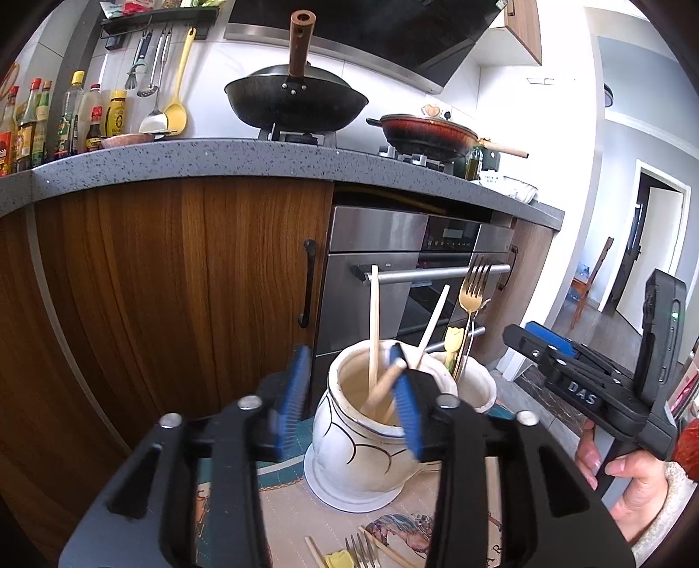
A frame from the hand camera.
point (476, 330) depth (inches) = 29
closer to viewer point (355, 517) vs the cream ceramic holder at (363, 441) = cream ceramic holder at (363, 441)
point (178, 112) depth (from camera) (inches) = 22
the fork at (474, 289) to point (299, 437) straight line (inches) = 10
